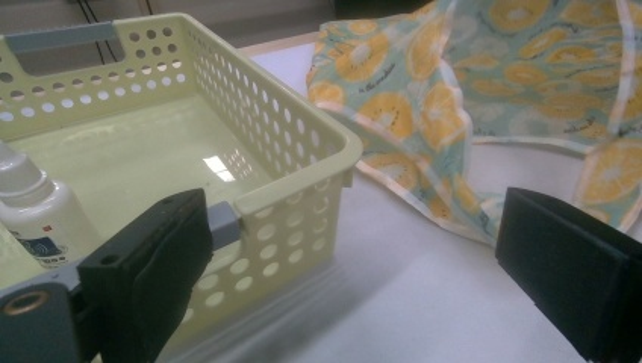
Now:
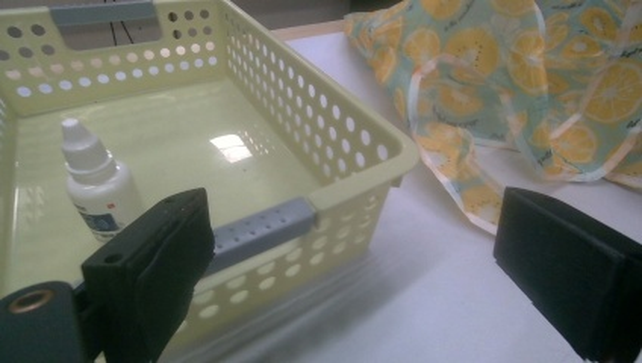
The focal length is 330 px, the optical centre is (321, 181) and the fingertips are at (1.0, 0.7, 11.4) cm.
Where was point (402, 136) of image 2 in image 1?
[344, 131]
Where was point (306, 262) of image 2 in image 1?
[258, 273]
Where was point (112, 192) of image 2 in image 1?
[48, 213]
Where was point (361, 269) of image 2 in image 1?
[326, 278]
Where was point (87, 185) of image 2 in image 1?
[19, 208]
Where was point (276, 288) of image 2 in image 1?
[227, 303]
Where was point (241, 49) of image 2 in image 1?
[204, 63]
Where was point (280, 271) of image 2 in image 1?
[228, 285]
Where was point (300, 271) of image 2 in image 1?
[253, 284]
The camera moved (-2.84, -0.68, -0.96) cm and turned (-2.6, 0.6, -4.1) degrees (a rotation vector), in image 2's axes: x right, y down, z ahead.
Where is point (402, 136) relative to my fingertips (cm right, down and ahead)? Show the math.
Same point in image 1: (344, 131)
Lens distortion: small
With the camera's turn undone = (344, 131) rotated by (2.6, -0.6, 4.1) degrees = (345, 117)
Shift in x = 345 - 402 = -57 px
Pixels from centre = 345 - 321 = 24 px
Depth = (focal length * move right - pixels from centre * move ahead) / shift = (330 * (-2.84) - 24 * (-0.96)) / (-57) = (-937.2 - (-23.04)) / (-57) = -914.16 / (-57) = 16.0 cm
Right of the camera = (x - centre x) * depth / focal length = (402 - 321) * 16.0 / 330 = 3.9 cm
Down from the camera = (y - centre y) * depth / focal length = (136 - 181) * 16.0 / 330 = -2.2 cm
From the fingertips = (right, down, depth) - fingertips = (3.9, -2.2, 16.0) - (1.0, 0.7, 11.4) = (2.9, -2.9, 4.6) cm
Between the fingers? no
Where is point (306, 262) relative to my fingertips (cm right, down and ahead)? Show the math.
Same point in image 1: (258, 273)
Lens distortion: small
With the camera's turn undone = (258, 273) rotated by (2.6, -0.6, 4.1) degrees = (249, 252)
Shift in x = 249 - 306 = -57 px
Pixels from centre = 249 - 321 = -72 px
Depth = (focal length * move right - pixels from centre * move ahead) / shift = (330 * (-2.84) - (-72) * (-0.96)) / (-57) = (-937.2 - 69.12) / (-57) = -1006.32 / (-57) = 17.7 cm
Right of the camera = (x - centre x) * depth / focal length = (306 - 321) * 17.7 / 330 = -0.8 cm
Down from the camera = (y - centre y) * depth / focal length = (262 - 181) * 17.7 / 330 = 4.3 cm
From the fingertips = (right, down, depth) - fingertips = (-0.8, 4.3, 17.7) - (1.0, 0.7, 11.4) = (-1.8, 3.6, 6.3) cm
Between the fingers? no
